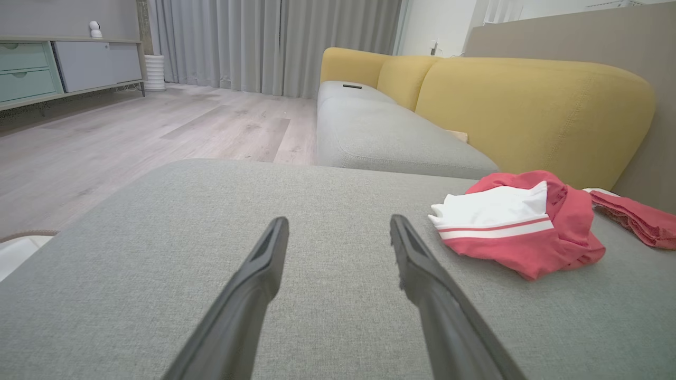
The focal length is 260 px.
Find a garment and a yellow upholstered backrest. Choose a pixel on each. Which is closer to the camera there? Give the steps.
Garment: pixel (517, 222), depth ≈ 28.7 cm
Yellow upholstered backrest: pixel (552, 115), depth ≈ 71.0 cm
Comparison: 28.7 < 71.0
Closer: garment
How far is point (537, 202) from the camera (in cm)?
29.4
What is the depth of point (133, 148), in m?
1.391
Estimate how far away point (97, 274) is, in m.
0.231
